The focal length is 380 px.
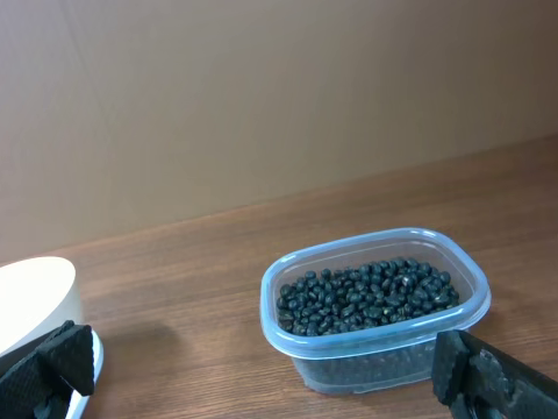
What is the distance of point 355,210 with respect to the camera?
0.546 meters

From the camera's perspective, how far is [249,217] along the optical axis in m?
0.596

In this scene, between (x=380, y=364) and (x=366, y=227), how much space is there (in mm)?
253

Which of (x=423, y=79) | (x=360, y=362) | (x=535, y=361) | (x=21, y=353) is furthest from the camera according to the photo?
(x=423, y=79)

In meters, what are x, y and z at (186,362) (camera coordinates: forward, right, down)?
(0.350, -0.087, 0.144)

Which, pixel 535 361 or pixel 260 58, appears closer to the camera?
pixel 535 361

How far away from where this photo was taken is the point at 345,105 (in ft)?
1.885

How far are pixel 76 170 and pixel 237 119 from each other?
27.5cm

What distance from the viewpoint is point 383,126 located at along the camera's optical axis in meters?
0.594

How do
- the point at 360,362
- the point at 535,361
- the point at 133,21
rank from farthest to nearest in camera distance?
the point at 133,21 → the point at 535,361 → the point at 360,362

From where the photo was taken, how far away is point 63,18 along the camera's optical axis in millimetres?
492

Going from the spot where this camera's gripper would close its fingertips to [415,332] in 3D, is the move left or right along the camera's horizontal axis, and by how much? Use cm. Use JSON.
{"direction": "right", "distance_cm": 9.0}

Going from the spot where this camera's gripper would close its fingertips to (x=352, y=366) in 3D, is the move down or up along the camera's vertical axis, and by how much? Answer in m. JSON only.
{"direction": "down", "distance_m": 0.072}

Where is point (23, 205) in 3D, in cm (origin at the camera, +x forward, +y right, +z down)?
(61.2, -43.0, -0.7)

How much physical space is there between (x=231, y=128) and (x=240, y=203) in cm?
12.8

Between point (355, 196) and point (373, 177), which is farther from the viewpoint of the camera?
point (373, 177)

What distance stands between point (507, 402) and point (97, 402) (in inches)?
14.02

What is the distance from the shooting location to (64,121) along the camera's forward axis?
555 mm

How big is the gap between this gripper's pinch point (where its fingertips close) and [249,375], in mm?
254

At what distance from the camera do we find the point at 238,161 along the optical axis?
23.72 inches

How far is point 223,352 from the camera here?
0.353m

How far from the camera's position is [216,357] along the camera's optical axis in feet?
1.143

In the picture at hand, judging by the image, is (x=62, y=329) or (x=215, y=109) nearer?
(x=62, y=329)

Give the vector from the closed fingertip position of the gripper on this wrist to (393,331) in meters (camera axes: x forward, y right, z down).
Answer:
(0.144, 0.076, 0.041)

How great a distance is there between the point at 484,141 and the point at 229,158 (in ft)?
1.346

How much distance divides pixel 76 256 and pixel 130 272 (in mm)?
153

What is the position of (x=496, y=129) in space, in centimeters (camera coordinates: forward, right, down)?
(61.0, 34.5, -12.7)
